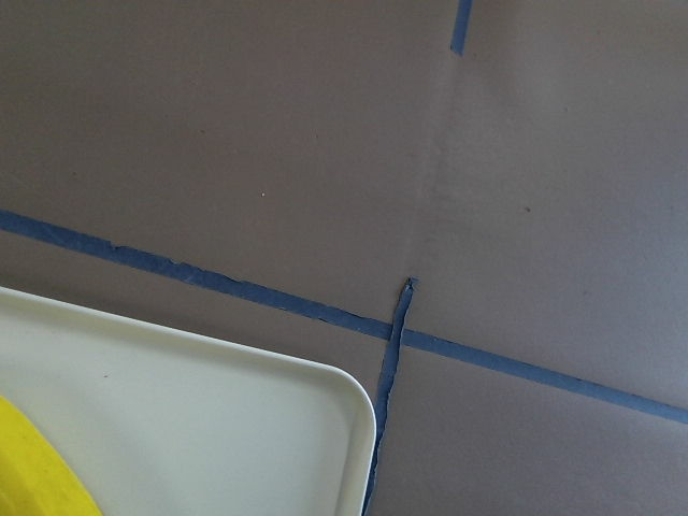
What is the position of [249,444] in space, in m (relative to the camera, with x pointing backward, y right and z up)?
(-0.264, -0.050, -0.097)

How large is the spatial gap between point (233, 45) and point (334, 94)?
0.07 meters

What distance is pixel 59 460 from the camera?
22.5 cm

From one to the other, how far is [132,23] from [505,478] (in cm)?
35.2

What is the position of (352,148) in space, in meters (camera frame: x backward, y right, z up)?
(-0.317, 0.005, 0.071)

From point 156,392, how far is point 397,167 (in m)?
0.20

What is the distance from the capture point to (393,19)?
13.59 inches

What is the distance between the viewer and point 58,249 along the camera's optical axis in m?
0.25

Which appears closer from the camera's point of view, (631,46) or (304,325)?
(304,325)

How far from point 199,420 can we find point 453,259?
0.18 metres

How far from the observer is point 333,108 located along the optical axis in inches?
12.53

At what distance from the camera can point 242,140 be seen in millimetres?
296

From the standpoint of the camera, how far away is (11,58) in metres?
0.26

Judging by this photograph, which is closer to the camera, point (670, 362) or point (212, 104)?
point (212, 104)

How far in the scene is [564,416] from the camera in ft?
1.09

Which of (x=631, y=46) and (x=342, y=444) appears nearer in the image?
(x=342, y=444)

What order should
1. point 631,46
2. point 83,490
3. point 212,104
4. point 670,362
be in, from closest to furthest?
point 83,490
point 212,104
point 670,362
point 631,46

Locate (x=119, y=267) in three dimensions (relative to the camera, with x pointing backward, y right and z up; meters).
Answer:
(-0.262, -0.118, -0.003)

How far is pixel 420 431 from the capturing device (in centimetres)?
29.8

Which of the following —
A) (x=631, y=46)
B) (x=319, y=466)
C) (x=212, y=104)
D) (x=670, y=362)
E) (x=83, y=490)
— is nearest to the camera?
(x=83, y=490)

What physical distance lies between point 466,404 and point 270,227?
162 mm

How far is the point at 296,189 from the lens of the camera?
300 millimetres

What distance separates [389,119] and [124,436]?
0.24m
